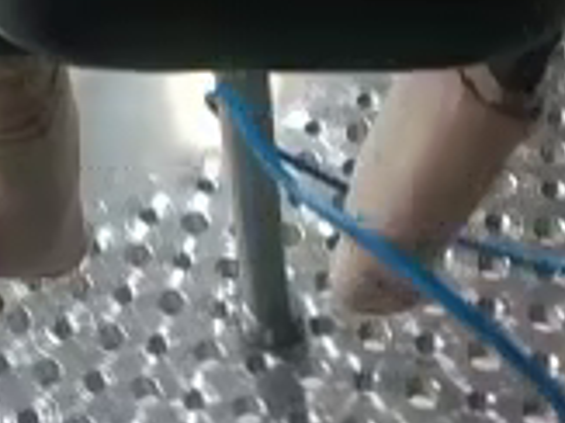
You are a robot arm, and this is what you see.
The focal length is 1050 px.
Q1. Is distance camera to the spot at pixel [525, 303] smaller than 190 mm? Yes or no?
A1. no

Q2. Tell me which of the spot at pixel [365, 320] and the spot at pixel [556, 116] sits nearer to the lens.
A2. spot at pixel [365, 320]

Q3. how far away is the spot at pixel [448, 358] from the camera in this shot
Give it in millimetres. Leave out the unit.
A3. 279

